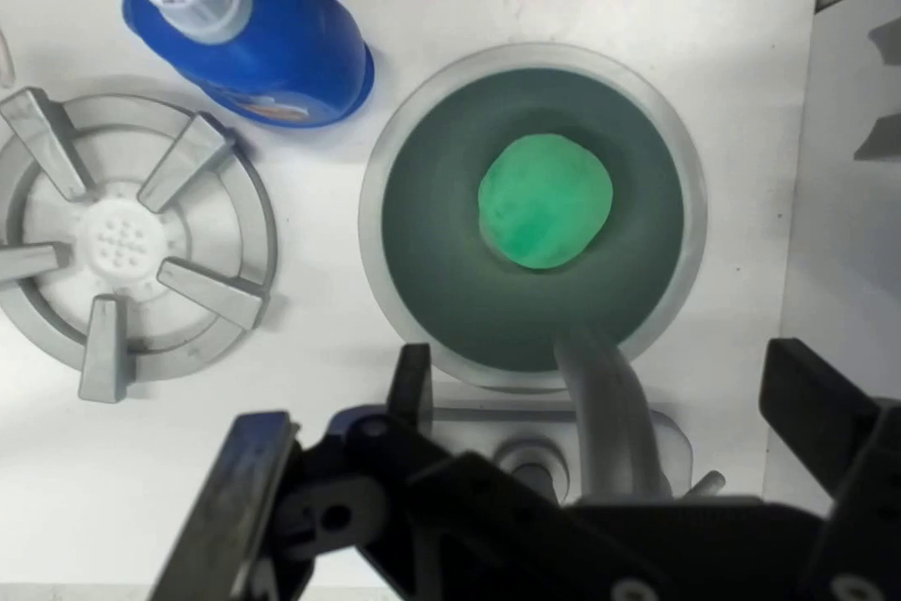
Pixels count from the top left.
The true width of the green round toy is 64 millimeters.
Comparing how far the blue bottle and the green round toy are from the camera, the farther is the green round toy.
